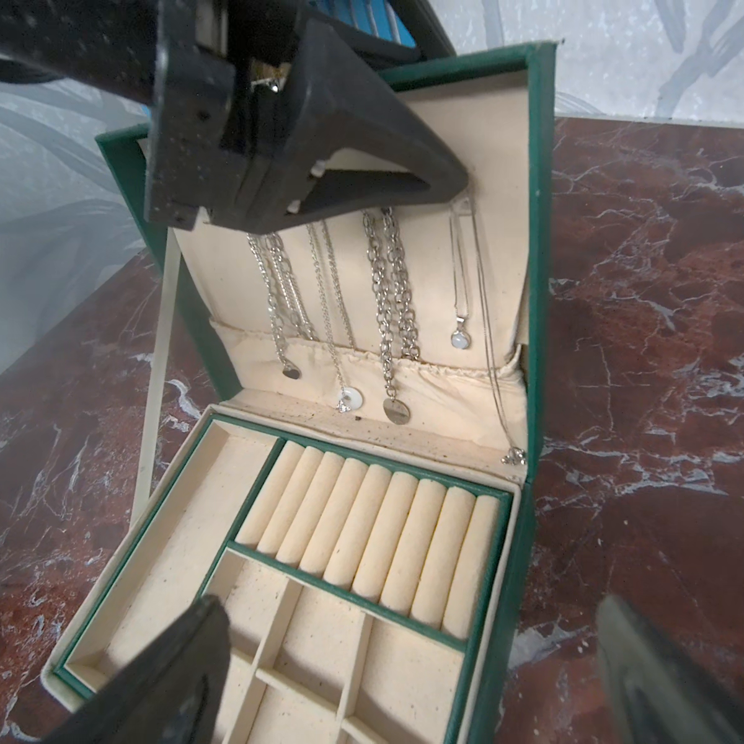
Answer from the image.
Query: how far left or right do the fingers have to go to be in line with the dark green jewelry box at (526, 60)
[1] 34 mm right
[2] 34 mm left
Result: 1
Query: how much further does the gripper need to advance to be level with the dark green jewelry box
[1] 46 mm
[2] 376 mm
[3] 186 mm
[4] 92 mm
Result: 4
